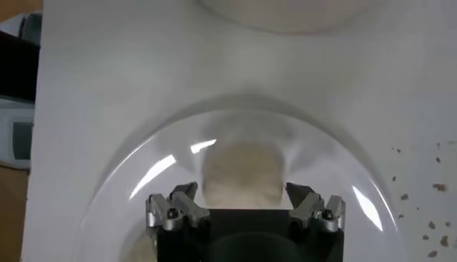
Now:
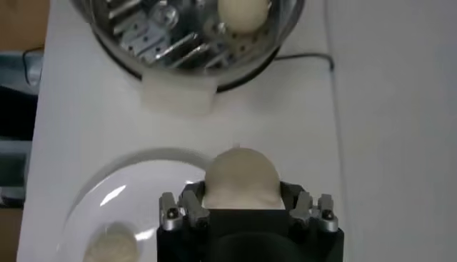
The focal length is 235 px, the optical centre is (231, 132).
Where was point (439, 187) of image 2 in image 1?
out of view
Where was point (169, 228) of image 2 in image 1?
on the gripper
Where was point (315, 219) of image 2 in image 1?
on the gripper
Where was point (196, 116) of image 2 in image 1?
[299, 26]
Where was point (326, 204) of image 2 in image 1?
on the gripper
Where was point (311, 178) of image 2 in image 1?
out of view
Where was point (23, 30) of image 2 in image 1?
out of view
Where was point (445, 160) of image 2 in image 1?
out of view
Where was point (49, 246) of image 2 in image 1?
[69, 240]
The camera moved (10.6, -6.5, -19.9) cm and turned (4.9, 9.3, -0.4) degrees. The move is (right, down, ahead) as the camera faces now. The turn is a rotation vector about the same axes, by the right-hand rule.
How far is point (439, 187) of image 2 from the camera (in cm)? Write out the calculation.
In image 1: out of view, so can't triangulate
Depth ≈ 30.2 cm
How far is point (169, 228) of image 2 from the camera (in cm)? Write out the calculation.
In image 1: it moves with the camera, so can't triangulate
Depth ≈ 14.4 cm
